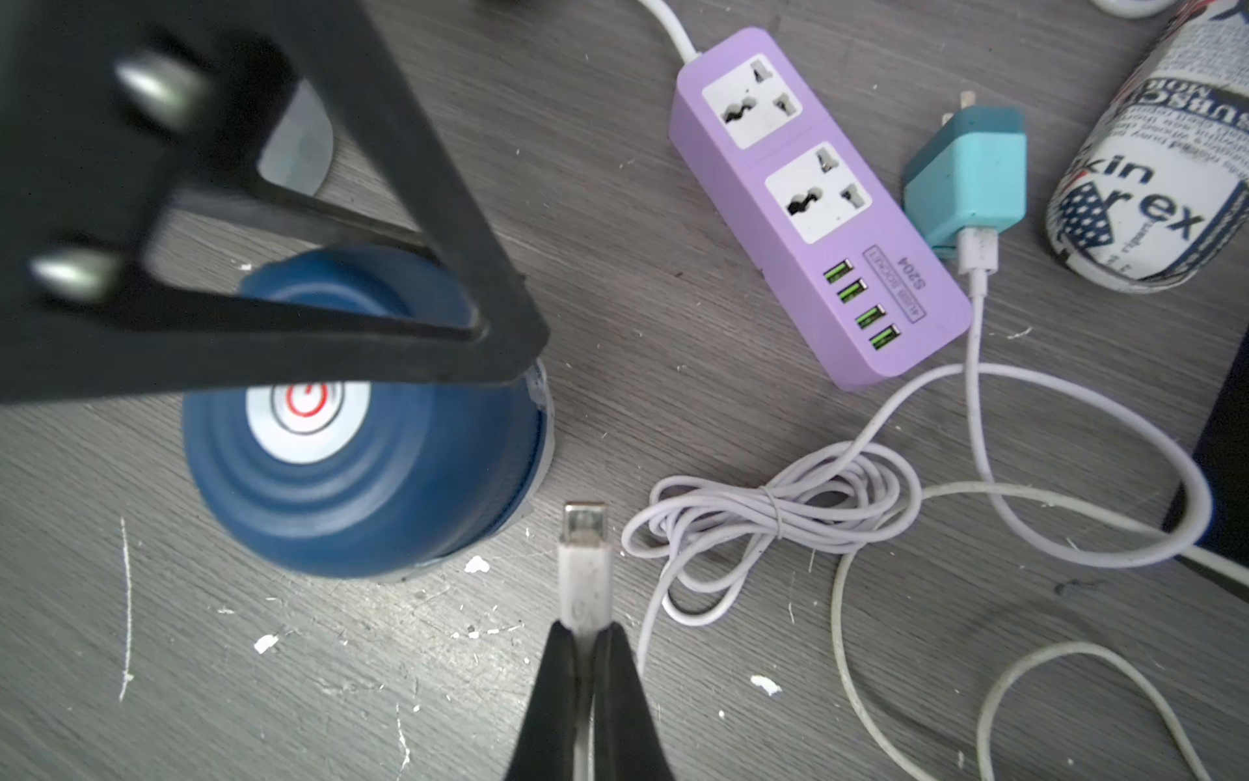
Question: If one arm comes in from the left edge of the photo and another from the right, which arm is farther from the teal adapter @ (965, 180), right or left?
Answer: left

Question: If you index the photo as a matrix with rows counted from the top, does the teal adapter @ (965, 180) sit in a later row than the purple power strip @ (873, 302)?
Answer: no

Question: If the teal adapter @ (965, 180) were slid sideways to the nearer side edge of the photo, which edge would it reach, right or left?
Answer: right

